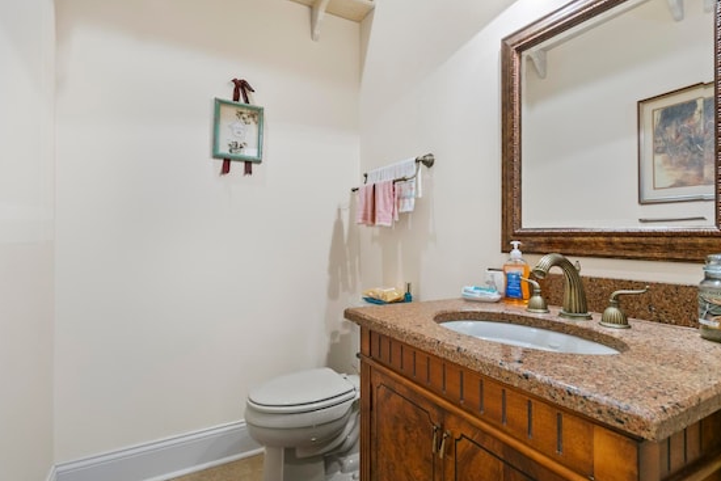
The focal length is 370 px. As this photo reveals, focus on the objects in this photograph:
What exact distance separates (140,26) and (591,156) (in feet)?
6.71

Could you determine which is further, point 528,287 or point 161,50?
point 161,50

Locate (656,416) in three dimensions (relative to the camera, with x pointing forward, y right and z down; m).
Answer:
(0.49, 0.38, 0.23)

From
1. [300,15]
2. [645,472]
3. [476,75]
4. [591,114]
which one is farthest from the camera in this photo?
[300,15]

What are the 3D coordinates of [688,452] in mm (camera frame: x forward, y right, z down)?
(592, 514, 333)

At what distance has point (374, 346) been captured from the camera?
114 centimetres

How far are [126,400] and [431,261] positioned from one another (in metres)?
1.58

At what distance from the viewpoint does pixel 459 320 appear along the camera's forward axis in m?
1.18

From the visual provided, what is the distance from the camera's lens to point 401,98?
1.97m

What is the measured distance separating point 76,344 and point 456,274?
171cm

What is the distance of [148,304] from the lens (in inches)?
69.6

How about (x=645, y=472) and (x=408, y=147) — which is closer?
(x=645, y=472)

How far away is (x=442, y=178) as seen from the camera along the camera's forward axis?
1.70 metres

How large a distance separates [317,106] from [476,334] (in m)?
1.65

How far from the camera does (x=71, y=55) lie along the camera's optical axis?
1.61m

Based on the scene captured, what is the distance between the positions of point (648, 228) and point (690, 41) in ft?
1.59

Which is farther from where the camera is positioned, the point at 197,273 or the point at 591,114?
the point at 197,273

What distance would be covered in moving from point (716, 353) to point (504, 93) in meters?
1.03

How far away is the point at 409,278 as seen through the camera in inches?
75.0

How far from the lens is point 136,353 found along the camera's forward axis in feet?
5.71

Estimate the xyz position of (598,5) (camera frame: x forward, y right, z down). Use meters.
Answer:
(1.12, 0.72, -0.71)

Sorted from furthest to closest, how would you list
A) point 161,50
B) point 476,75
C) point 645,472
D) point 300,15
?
point 300,15, point 161,50, point 476,75, point 645,472

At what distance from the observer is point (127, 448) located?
1702mm
